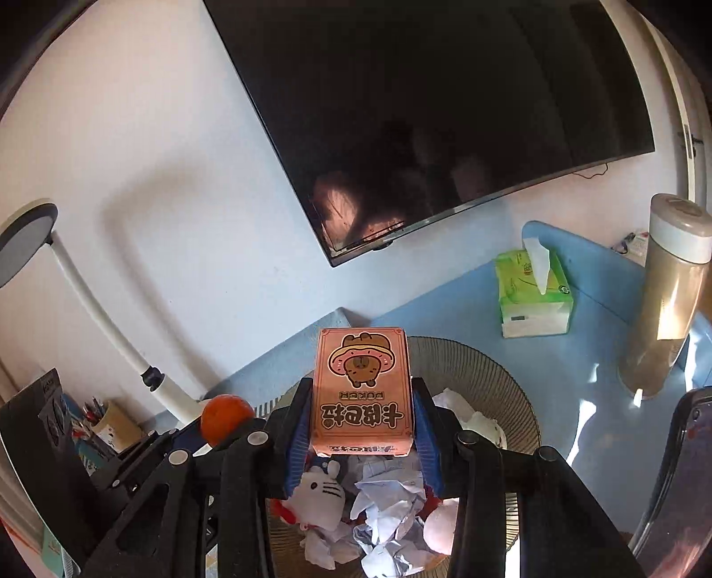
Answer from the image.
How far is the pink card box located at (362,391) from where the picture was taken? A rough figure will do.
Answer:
About 11 cm.
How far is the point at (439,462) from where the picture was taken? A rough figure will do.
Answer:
About 7 cm.
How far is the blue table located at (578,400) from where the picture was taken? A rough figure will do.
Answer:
About 21 cm.
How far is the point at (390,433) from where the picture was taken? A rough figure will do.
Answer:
About 10 cm.
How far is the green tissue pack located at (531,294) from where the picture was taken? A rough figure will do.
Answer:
About 28 cm.
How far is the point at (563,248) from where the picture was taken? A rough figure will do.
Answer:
About 33 cm.
